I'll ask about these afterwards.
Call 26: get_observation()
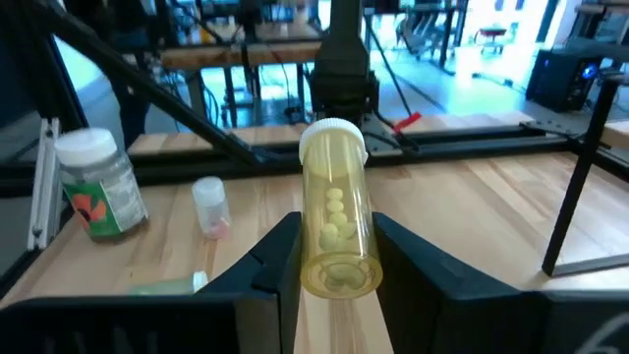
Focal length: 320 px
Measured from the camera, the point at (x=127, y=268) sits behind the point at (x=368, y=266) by 23.2 centimeters.
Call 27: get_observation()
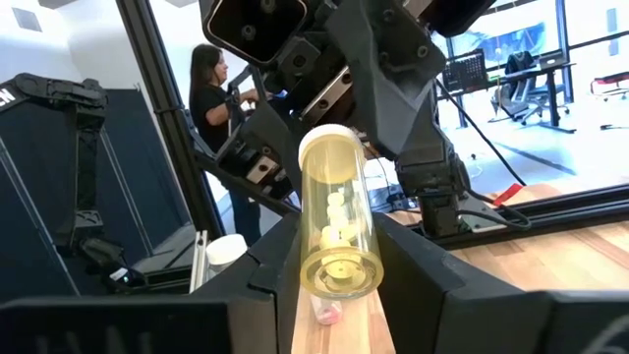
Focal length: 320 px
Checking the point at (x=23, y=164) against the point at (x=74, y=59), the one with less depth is the point at (x=23, y=164).
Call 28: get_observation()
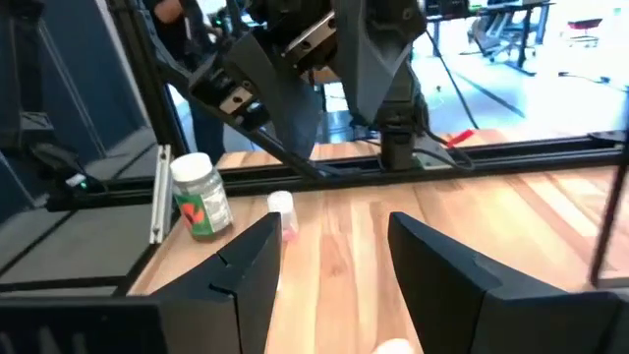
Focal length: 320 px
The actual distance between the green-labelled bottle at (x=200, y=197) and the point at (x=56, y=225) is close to 230.4 centimeters.
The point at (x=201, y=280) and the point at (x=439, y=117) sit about 307.3 centimeters from each other.
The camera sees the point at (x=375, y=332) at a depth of 29.5 centimeters.
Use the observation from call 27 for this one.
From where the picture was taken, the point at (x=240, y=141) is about 20.4 centimeters away.
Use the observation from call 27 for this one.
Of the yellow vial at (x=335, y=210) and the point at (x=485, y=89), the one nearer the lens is the yellow vial at (x=335, y=210).
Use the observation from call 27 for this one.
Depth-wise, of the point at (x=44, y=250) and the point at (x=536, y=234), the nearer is the point at (x=536, y=234).
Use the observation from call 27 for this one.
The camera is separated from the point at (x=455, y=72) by 355.7 centimeters.
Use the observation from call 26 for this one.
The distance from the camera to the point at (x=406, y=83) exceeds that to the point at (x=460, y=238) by 321.5 centimeters.
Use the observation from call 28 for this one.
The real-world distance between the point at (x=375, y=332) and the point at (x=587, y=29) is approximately 481.1 centimeters.
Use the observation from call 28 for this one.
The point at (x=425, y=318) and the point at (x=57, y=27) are 359.5 centimeters apart.
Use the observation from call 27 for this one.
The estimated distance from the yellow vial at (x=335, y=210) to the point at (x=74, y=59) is 440.0 centimeters.
